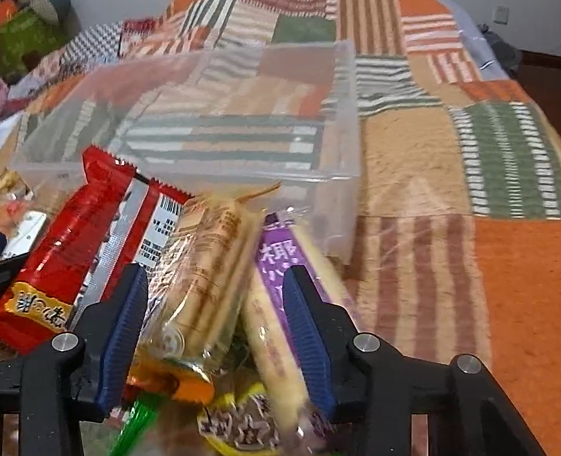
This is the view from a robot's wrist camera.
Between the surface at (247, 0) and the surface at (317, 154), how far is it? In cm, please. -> 47.4 cm
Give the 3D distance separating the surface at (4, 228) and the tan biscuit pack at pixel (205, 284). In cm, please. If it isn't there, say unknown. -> 21.7 cm
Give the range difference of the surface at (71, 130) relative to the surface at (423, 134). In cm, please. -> 4.9 cm
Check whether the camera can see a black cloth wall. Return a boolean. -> False
